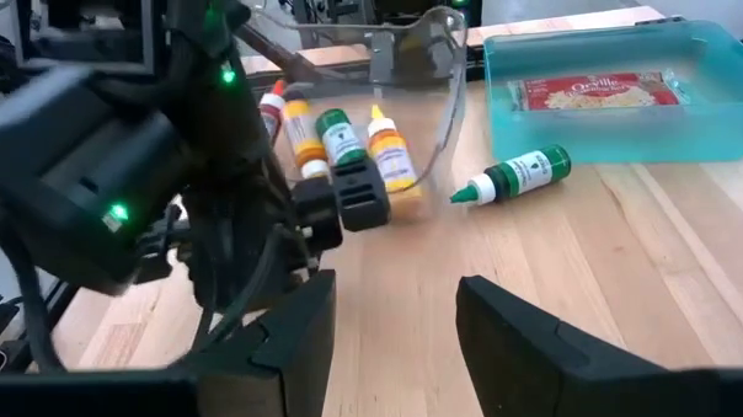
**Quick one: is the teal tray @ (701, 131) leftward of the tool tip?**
No.

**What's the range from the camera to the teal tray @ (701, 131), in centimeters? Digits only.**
36.5

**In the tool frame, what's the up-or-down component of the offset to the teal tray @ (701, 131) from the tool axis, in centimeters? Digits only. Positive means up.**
0.4

